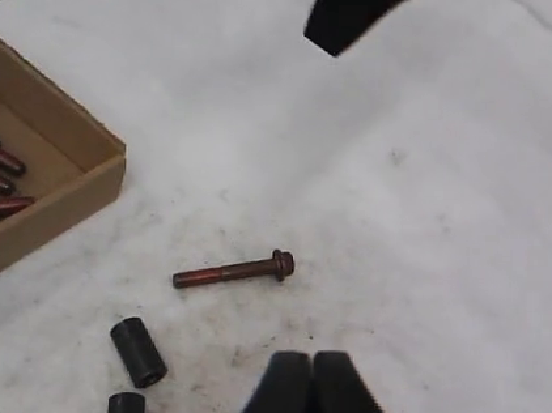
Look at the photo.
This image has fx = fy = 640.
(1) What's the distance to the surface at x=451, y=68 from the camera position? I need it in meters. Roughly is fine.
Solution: Looks like 0.61 m.
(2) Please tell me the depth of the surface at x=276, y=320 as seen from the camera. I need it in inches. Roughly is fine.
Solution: Roughly 15 in from the viewpoint.
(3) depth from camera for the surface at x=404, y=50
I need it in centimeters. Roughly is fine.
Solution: Approximately 61 cm.
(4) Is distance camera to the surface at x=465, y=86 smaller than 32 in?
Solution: yes
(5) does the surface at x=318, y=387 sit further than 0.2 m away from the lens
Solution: no
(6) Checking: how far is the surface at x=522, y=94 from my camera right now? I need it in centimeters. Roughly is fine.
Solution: Approximately 61 cm.
